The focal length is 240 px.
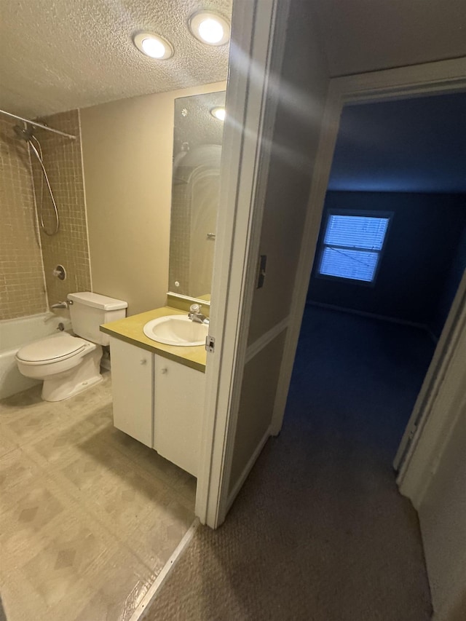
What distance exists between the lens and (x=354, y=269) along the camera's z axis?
4781 millimetres

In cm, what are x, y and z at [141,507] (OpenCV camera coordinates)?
(-46, 99, 119)

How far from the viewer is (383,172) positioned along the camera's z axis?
10.1ft

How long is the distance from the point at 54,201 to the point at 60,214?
12cm

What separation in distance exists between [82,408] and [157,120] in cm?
210

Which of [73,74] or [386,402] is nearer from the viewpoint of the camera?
[73,74]

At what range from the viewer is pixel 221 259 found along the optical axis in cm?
77

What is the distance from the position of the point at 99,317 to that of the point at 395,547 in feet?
7.38

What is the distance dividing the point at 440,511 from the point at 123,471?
62.3 inches

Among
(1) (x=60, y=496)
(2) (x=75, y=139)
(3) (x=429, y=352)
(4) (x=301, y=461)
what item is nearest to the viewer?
(1) (x=60, y=496)

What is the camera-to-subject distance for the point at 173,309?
68.6 inches

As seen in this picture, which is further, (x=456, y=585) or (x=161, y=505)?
(x=161, y=505)

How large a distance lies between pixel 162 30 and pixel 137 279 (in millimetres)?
1369

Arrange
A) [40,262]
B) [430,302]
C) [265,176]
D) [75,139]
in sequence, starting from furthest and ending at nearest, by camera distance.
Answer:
[430,302], [40,262], [75,139], [265,176]

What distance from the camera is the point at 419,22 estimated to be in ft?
2.69

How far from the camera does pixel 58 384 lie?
1.86 meters

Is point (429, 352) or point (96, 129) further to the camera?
point (429, 352)

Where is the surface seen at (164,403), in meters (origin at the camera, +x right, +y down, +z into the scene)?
(-0.36, 0.48, 1.23)

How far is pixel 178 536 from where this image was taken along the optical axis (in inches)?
42.5

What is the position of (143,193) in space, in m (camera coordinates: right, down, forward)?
(-0.63, -0.83, 1.68)

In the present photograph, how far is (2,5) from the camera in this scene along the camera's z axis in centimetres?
98

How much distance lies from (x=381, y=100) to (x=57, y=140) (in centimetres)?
235

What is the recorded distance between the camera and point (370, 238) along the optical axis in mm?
4527
